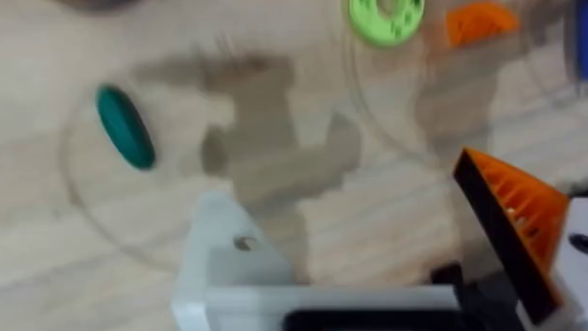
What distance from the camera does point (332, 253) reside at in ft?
1.47

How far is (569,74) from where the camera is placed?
531 millimetres

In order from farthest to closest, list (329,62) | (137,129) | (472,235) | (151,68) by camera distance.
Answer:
(472,235), (329,62), (151,68), (137,129)

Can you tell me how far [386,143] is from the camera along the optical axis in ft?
1.52

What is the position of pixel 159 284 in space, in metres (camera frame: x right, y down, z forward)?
(-0.154, 0.137, 0.400)

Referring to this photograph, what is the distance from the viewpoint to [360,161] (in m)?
0.46

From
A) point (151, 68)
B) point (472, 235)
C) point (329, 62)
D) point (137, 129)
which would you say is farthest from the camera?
point (472, 235)

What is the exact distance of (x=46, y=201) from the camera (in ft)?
1.24

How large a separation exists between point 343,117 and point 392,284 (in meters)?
0.23

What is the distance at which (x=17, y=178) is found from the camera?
37.0 cm

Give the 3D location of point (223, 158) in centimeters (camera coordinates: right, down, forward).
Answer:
(-8.5, -0.8, 41.7)

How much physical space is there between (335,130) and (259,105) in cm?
10.2

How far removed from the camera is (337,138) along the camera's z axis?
1.474 feet

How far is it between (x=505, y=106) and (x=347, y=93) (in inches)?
9.54

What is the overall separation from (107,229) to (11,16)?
0.25 metres

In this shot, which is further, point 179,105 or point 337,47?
point 337,47

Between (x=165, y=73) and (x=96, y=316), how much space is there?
0.928 feet

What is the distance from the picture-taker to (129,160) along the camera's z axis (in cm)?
36.5

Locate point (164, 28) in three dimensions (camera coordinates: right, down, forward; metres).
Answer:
(-0.149, -0.157, 0.401)

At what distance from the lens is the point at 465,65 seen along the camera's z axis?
1.608 ft

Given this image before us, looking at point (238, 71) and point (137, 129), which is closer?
point (137, 129)

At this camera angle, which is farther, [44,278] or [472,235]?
[472,235]

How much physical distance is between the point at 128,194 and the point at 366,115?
1.005 feet
